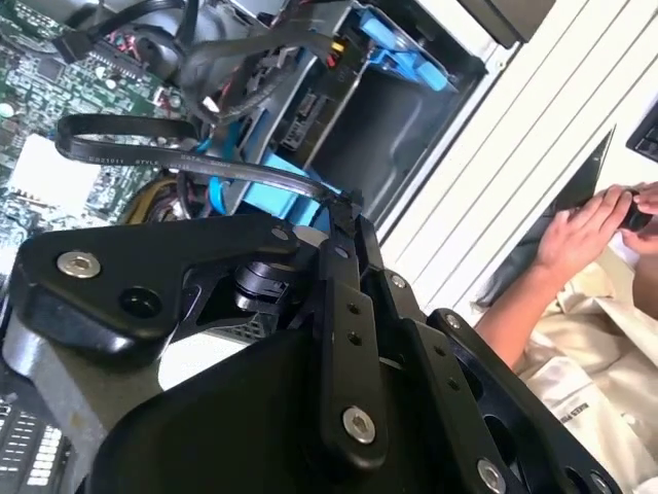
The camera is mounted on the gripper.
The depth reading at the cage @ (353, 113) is 28.5cm.
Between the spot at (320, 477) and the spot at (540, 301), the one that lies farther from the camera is the spot at (540, 301).
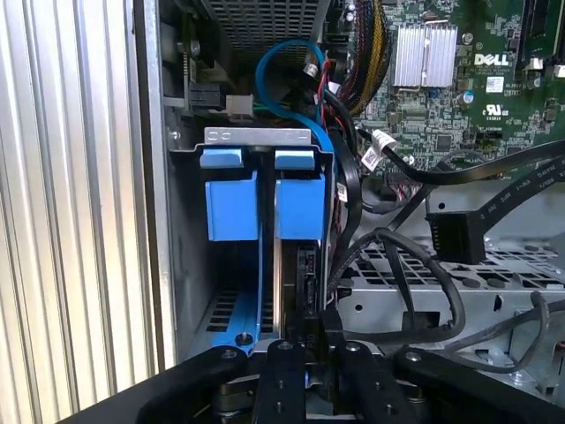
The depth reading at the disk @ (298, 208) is 14.9cm.
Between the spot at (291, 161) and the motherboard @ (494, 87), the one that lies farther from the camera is the motherboard @ (494, 87).
